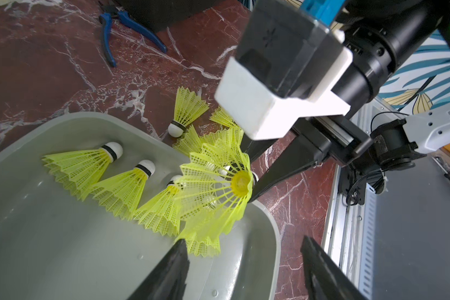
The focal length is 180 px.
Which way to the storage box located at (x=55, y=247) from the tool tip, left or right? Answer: left
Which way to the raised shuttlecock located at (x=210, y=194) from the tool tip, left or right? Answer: left
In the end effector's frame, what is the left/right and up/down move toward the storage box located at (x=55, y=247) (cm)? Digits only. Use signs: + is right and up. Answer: (-23.7, -12.5)
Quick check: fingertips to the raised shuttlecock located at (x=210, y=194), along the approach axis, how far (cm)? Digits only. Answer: 4.8
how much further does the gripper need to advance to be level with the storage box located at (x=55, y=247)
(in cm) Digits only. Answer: 8.5
